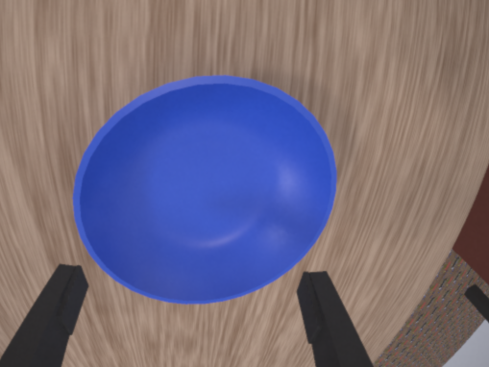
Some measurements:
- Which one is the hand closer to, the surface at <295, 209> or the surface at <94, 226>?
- the surface at <94, 226>
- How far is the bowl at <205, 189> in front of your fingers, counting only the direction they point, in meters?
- 0.061 meters
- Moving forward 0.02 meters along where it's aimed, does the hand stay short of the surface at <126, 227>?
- yes
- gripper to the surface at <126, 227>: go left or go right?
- left
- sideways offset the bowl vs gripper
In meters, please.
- right: 0.004 meters
